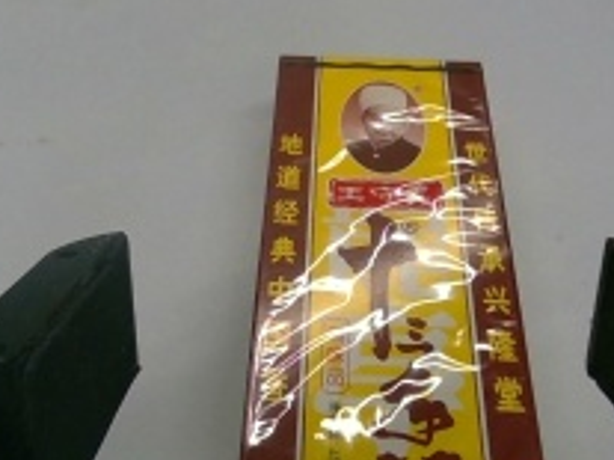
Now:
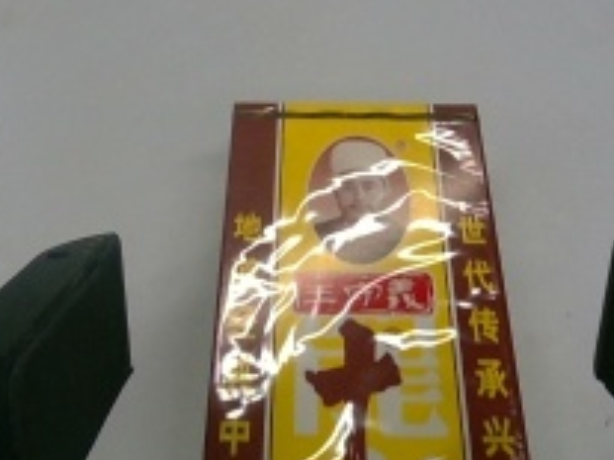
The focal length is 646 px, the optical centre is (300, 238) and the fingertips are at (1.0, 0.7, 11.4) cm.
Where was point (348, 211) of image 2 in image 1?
[373, 135]
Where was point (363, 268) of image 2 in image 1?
[386, 176]
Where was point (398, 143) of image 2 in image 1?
[416, 88]
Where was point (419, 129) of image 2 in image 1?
[433, 78]
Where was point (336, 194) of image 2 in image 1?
[364, 124]
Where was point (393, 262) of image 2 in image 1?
[411, 173]
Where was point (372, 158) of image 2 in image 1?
[394, 99]
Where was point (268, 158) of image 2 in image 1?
[308, 96]
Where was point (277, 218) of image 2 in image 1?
[315, 142]
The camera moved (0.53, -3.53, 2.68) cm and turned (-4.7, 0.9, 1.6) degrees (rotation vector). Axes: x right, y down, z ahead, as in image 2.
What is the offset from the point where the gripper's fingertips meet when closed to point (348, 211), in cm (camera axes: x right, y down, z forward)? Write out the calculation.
Match in image 1: (373, 135)
Lens distortion: small
Corrected for the turn = (373, 135) rotated by (4.7, -0.9, -1.6) degrees = (360, 78)
Parallax in y = 78 − 211 = -133 px
Pixels from centre = 78 − 238 = -160 px
Depth = (focal length × move down − pixels from centre × move ahead) / parallax = (646 × (-3.53) − (-160) × 2.68) / (-133) = (-2280.38 − (-428.8)) / (-133) = -1851.58 / (-133) = 13.9 cm
Right of the camera = (x − centre x) × depth / focal length = (348 − 300) × 13.9 / 646 = 1.0 cm
Down from the camera = (y − centre y) × depth / focal length = (211 − 238) × 13.9 / 646 = -0.6 cm
From the fingertips = (right, down, depth) − fingertips = (1.0, -0.6, 13.9) − (1.0, 0.7, 11.4) = (0.0, -1.3, 2.5) cm
If I closed now, would that point be between the fingertips? no
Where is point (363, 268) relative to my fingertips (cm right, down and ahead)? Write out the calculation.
Match in image 1: (386, 176)
Lens distortion: small
Corrected for the turn = (386, 176) rotated by (4.7, -0.9, -1.6) degrees = (374, 120)
Parallax in y = 120 − 268 = -148 px
Pixels from centre = 120 − 238 = -118 px
Depth = (focal length × move down − pixels from centre × move ahead) / parallax = (646 × (-3.53) − (-118) × 2.68) / (-148) = (-2280.38 − (-316.24)) / (-148) = -1964.14 / (-148) = 13.3 cm
Right of the camera = (x − centre x) × depth / focal length = (363 − 300) × 13.3 / 646 = 1.3 cm
Down from the camera = (y − centre y) × depth / focal length = (268 − 238) × 13.3 / 646 = 0.6 cm
From the fingertips = (right, down, depth) − fingertips = (1.3, 0.6, 13.3) − (1.0, 0.7, 11.4) = (0.3, -0.1, 1.9) cm
If I closed now, would that point be between the fingertips? no
